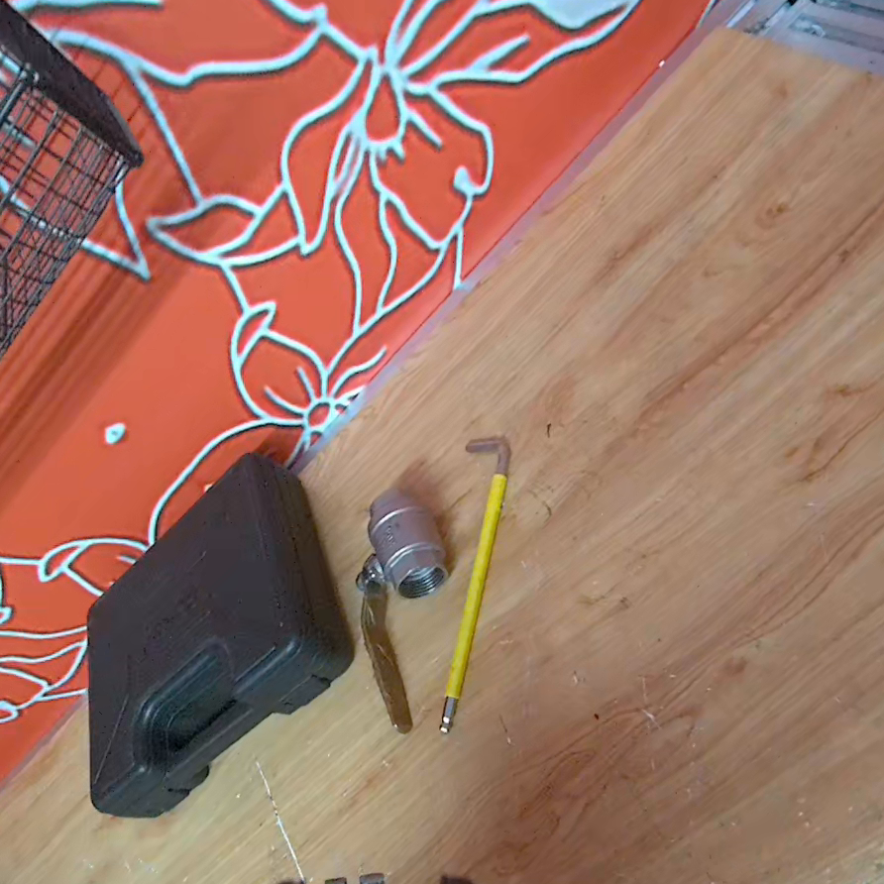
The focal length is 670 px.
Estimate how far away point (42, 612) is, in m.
0.647
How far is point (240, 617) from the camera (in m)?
0.476
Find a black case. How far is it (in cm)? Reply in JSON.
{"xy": [214, 632], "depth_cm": 48.8}
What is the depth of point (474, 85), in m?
0.482
